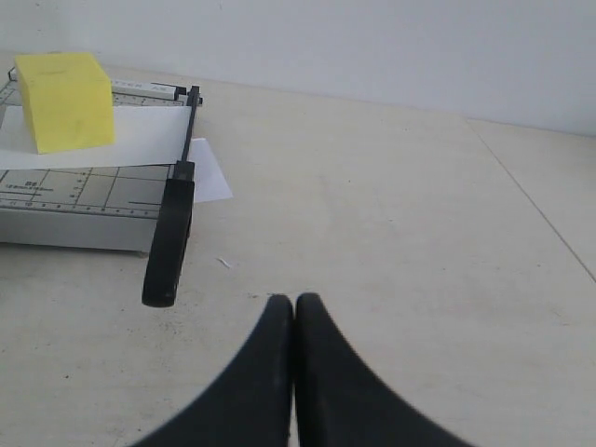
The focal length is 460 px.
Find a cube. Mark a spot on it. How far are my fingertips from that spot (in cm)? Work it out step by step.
Where the fingertips would meet: at (294, 324), depth ≈ 12.0 cm
Cube: at (64, 101), depth ≈ 37.2 cm
Forward = object depth - fingertip depth = 37.2 - 12.0 = 25.2 cm
Right of the fingertips ≈ -18.5 cm
Down from the fingertips ≈ -11.3 cm
Total distance = √(forward² + right² + down²) = √(25.2² + (-18.5)² + (-11.3)²) = 33.2 cm
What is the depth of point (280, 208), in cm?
44.8
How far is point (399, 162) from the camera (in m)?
0.566
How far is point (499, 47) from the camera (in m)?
0.659
